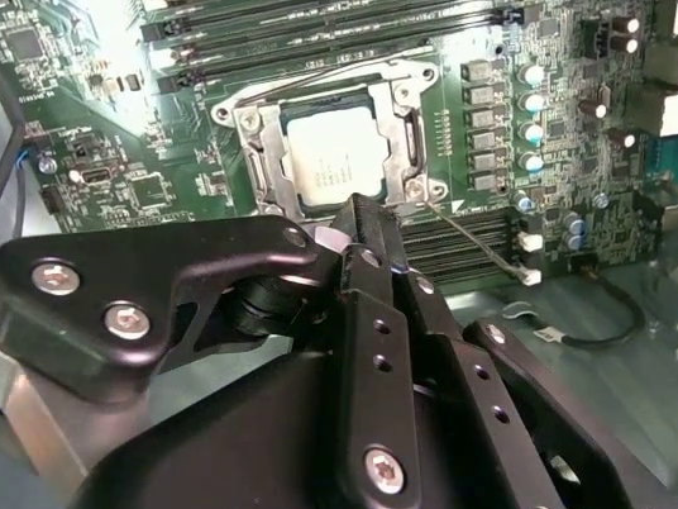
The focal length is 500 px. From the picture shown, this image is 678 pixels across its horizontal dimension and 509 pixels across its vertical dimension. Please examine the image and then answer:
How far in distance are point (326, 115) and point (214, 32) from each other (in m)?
0.059

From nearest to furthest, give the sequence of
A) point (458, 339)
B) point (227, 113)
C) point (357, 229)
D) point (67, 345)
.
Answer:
point (67, 345) < point (458, 339) < point (357, 229) < point (227, 113)

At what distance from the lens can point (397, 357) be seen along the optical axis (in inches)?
3.44

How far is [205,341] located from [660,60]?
0.225m

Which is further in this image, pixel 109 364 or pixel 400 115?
pixel 400 115

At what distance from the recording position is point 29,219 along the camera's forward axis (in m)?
0.264

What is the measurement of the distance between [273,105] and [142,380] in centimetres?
17.5

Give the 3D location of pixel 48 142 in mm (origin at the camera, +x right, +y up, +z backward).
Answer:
(-136, 53, -231)

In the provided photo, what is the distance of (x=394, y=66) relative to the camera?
22.1 cm

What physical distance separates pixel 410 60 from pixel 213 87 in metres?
0.089

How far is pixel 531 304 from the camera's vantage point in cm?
26.6

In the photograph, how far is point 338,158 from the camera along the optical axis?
0.766ft

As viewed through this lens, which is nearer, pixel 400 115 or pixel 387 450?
pixel 387 450

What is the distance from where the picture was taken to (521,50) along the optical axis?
0.222 meters

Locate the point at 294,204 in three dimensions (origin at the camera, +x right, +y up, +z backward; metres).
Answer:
(-0.022, 0.024, -0.244)

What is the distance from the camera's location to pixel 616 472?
87mm

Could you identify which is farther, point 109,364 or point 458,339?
point 458,339

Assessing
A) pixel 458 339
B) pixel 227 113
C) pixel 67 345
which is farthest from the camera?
pixel 227 113

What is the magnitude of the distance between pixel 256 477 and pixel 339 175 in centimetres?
18.7

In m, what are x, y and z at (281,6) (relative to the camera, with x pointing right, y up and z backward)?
(-0.024, 0.103, -0.207)

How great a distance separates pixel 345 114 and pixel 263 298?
0.453 ft

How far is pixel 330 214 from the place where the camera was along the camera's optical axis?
24.8 cm

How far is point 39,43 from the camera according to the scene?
0.211m
